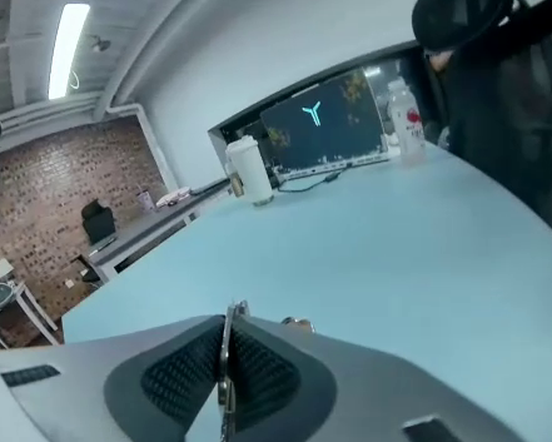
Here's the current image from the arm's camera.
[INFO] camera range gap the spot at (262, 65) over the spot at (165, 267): 1.2 meters
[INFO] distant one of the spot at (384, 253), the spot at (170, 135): the spot at (170, 135)
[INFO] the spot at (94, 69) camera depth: 1.2 meters
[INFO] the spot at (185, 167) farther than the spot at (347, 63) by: 1.0 meters
